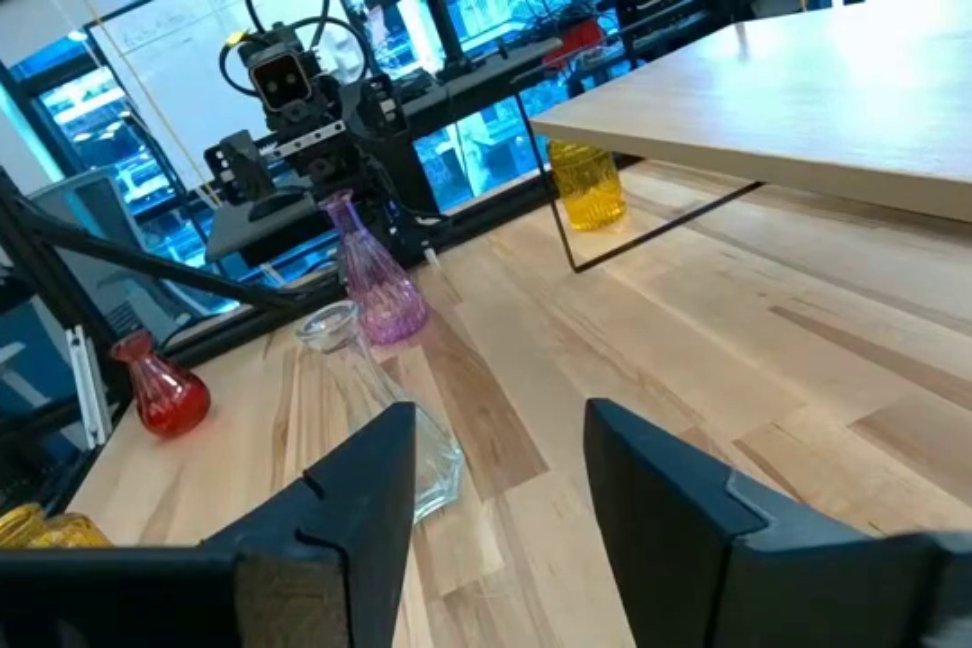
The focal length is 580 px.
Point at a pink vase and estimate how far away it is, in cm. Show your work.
Position in the image: (382, 288)
Edges: (333, 194), (404, 338)
Span in pixels = sqrt((404 - 333)^2 + (338 - 194)^2) = 161 px
Physical span ≈ 15.0 cm
Distance from the camera = focal length * physical span / span in pixels = 580 * 15.0 / 161 = 54.0 cm
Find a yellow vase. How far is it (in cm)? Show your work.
Position in the image: (585, 173)
Edges: (558, 190), (616, 170)
Span in pixels = sqrt((616 - 558)^2 + (190 - 170)^2) = 61 px
Physical span ≈ 6.1 cm
Distance from the camera = focal length * physical span / span in pixels = 580 * 6.1 / 61 = 58.0 cm
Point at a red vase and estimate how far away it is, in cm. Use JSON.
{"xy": [173, 396], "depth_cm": 57.4}
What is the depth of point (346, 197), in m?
0.535
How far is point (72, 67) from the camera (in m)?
2.490
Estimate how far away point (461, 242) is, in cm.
74.7
